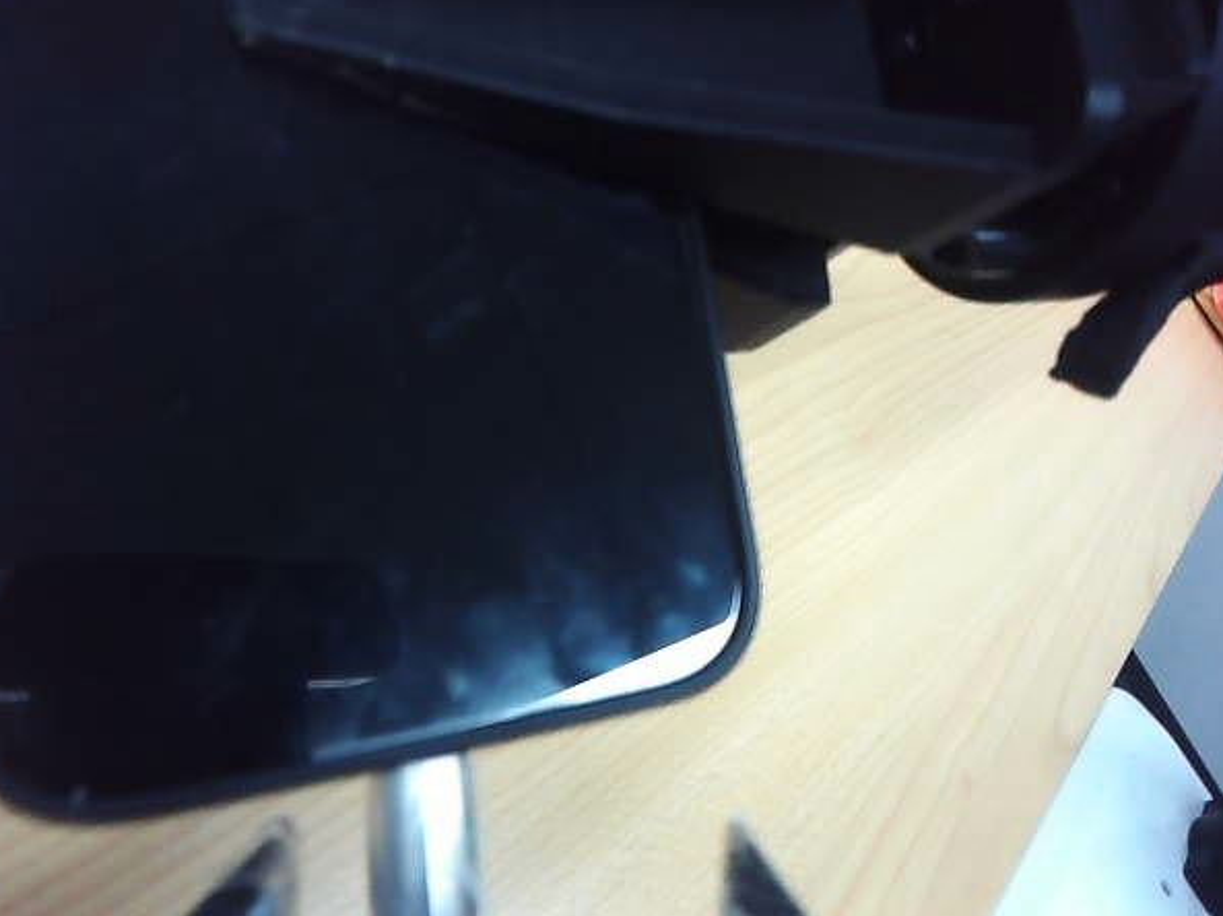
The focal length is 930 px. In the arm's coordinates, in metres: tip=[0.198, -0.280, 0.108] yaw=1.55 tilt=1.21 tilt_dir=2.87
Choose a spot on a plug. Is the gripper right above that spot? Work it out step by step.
Plug: pixel (427, 861)
Where the gripper would land: (499, 865)
Offset right in the picture ~ -0.008 m
Offset up in the picture ~ -0.001 m
Picture right, in the arm's axes = (cos(yaw), sin(yaw)) = (cos(1.55), sin(1.55)) = (0.021, 1.000)
Picture up, in the arm's axes = (-sin(yaw), cos(yaw)) = (-1.000, 0.021)
Move = offset right * picture right + offset up * picture up = -0.008 * (0.021, 1.000) + (-0.001) * (-1.000, 0.021) = (0.001, -0.008) m
New position = tip + move = (0.198, -0.280) + (0.001, -0.008) = (0.199, -0.288) m
Distance to move = sqrt(0.001**2 + (-0.008)**2) = 0.008 m
Lined up (within 0.02 m)? 0.008 < 0.02, so yes
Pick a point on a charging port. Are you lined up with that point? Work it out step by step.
Charging port: pixel (401, 749)
Where the gripper would land: (499, 865)
Offset right in the picture ~ -0.013 m
Offset up in the picture ~ 0.008 m
Picture right, in the arm's axes = (cos(yaw), sin(yaw)) = (cos(1.55), sin(1.55)) = (0.021, 1.000)
Picture up, in the arm's axes = (-sin(yaw), cos(yaw)) = (-1.000, 0.021)
Move = offset right * picture right + offset up * picture up = -0.013 * (0.021, 1.000) + 0.008 * (-1.000, 0.021) = (-0.008, -0.013) m
New position = tip + move = (0.198, -0.280) + (-0.008, -0.013) = (0.190, -0.293) m
Distance to move = sqrt((-0.008)**2 + (-0.013)**2) = 0.015 m
Lined up (within 0.02 m)? 0.015 < 0.02, so yes
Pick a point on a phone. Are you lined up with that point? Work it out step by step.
Phone: pixel (331, 384)
Where the gripper would land: (499, 865)
Offset right in the picture ~ -0.031 m
Offset up in the picture ~ 0.037 m
Picture right, in the arm's axes = (cos(yaw), sin(yaw)) = (cos(1.55), sin(1.55)) = (0.021, 1.000)
Picture up, in the arm's axes = (-sin(yaw), cos(yaw)) = (-1.000, 0.021)
Move = offset right * picture right + offset up * picture up = -0.031 * (0.021, 1.000) + 0.037 * (-1.000, 0.021) = (-0.038, -0.030) m
New position = tip + move = (0.198, -0.280) + (-0.038, -0.030) = (0.160, -0.310) m
Distance to move = sqrt((-0.038)**2 + (-0.030)**2) = 0.048 m
Lined up (within 0.02 m)? 0.048 >= 0.02, so no
